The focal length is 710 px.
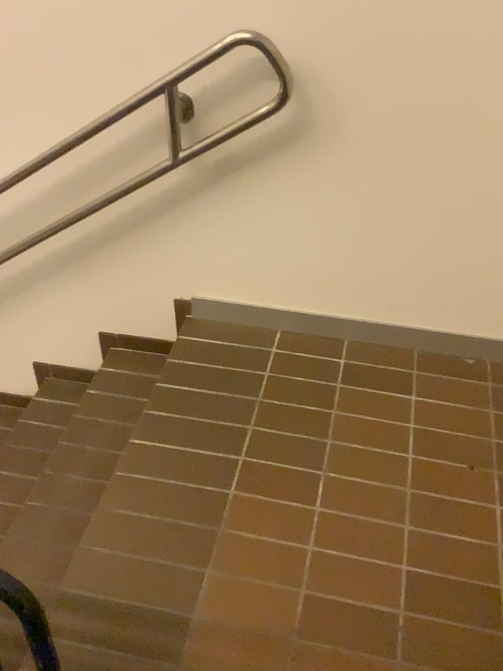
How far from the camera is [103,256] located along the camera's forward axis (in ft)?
7.19

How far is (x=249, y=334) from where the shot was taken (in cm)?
219

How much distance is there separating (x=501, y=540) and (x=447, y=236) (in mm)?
763

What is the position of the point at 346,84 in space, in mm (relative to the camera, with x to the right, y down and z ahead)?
(227, -599, 1670)

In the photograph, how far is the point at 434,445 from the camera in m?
1.86

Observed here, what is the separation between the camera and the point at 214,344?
2.16m

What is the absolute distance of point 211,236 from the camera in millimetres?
2049

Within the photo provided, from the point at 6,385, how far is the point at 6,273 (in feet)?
1.75

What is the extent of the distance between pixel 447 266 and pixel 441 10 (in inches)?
26.9

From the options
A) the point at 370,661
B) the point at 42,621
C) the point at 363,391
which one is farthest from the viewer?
the point at 363,391

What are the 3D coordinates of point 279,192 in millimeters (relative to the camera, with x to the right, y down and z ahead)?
(75, -385, 1905)

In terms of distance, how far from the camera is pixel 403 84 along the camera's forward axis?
5.38 ft

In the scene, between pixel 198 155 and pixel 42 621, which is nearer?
pixel 42 621

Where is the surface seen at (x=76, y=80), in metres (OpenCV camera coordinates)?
(-0.45, -0.66, 1.82)

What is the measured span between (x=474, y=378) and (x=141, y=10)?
1.33 m

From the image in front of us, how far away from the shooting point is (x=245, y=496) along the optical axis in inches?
67.8

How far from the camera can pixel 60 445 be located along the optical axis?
218 centimetres

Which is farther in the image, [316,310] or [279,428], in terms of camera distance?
[316,310]

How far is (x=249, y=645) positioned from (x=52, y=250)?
1.32m

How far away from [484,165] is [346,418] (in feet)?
2.42

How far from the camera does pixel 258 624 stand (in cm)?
148

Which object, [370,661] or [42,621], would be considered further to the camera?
[370,661]

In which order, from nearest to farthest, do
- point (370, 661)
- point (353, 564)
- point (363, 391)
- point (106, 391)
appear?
point (370, 661) < point (353, 564) < point (363, 391) < point (106, 391)
